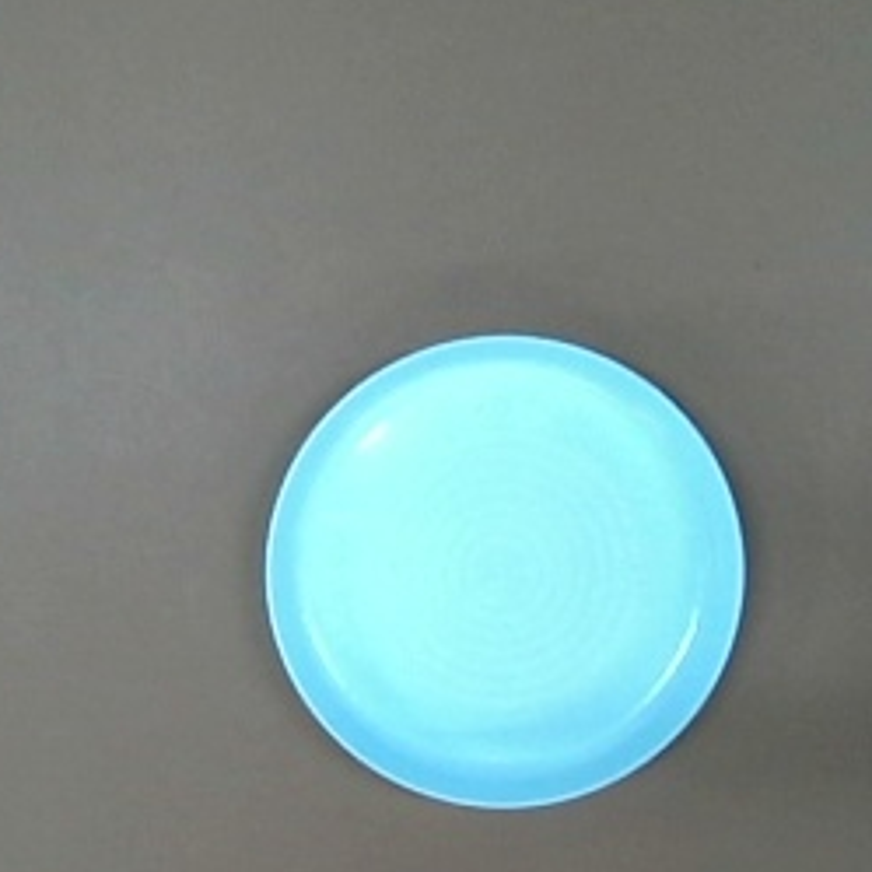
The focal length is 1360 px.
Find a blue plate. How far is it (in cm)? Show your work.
Pixel: (506, 534)
Edges: (267, 572), (744, 572)
Size in the image = 744 - 267 = 477 px
Real size ≈ 18.6 cm
Distance = focal length · real size / size in the image = 1360 · 18.6 / 477 = 53.0 cm
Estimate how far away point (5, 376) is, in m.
0.56
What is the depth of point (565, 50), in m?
0.52
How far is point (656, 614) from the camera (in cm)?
53.9
